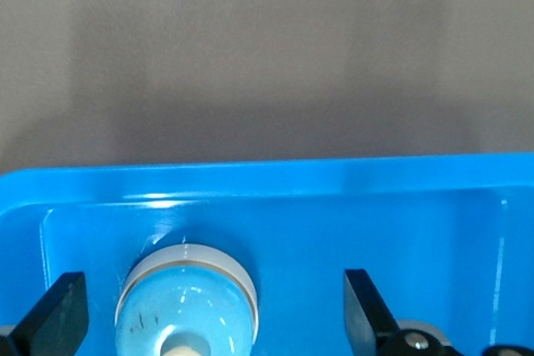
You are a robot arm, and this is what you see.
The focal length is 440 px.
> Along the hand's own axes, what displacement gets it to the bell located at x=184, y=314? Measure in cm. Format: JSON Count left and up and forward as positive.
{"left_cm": 1.2, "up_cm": -1.7, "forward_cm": 0.4}
